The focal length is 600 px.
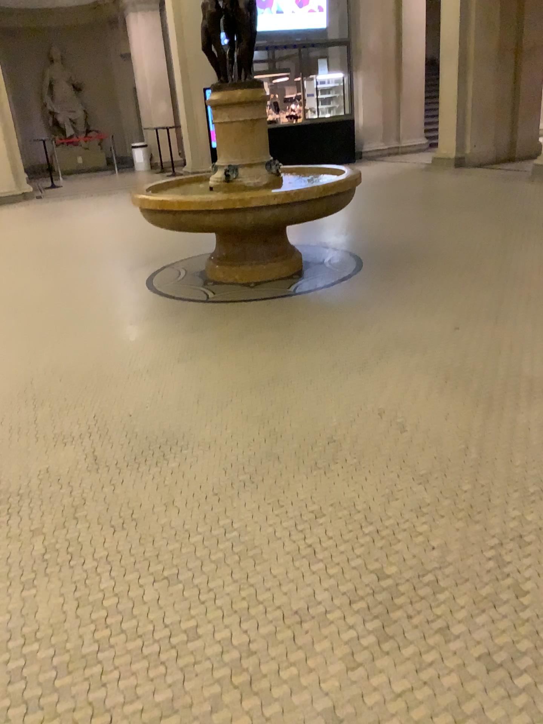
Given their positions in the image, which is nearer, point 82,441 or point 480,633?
point 480,633

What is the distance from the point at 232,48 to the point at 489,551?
4333mm

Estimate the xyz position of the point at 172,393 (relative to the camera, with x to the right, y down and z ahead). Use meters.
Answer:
(-0.52, 0.21, 3.19)

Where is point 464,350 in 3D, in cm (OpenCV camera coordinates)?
(108, -2, 336)

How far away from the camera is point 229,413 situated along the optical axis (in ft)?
9.62

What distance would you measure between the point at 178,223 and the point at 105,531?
2.87 metres

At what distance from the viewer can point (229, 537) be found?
6.80 feet

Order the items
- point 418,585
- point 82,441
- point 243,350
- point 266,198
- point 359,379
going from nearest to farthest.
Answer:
1. point 418,585
2. point 82,441
3. point 359,379
4. point 243,350
5. point 266,198

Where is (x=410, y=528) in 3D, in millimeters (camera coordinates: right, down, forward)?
(473, 592, 2035)

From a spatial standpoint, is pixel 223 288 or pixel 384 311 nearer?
pixel 384 311

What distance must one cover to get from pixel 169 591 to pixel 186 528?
11.9 inches

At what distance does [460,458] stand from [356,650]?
103 centimetres

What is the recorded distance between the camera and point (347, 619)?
1.70 m

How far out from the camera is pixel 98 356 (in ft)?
12.4

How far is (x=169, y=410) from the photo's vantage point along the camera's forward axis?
3.01m

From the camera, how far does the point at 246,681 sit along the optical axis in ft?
5.05

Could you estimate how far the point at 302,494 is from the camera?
2.27 m

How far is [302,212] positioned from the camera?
4.65m

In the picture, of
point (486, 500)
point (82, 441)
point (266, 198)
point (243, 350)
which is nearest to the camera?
point (486, 500)

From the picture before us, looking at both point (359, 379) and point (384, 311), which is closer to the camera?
point (359, 379)

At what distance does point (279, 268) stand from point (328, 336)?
3.98 ft

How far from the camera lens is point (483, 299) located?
4.13 meters

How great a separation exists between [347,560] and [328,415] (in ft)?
3.18
